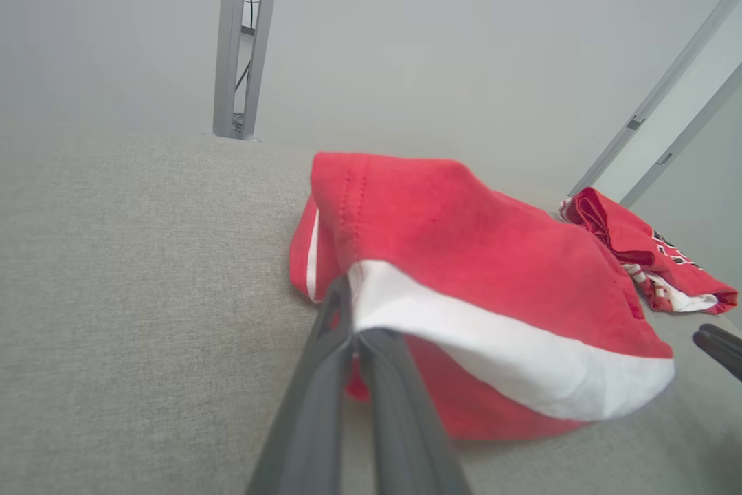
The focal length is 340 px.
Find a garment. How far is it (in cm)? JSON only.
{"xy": [679, 287], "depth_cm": 35.6}
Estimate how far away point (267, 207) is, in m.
0.25
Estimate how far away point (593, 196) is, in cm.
39.2
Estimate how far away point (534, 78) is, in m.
0.73
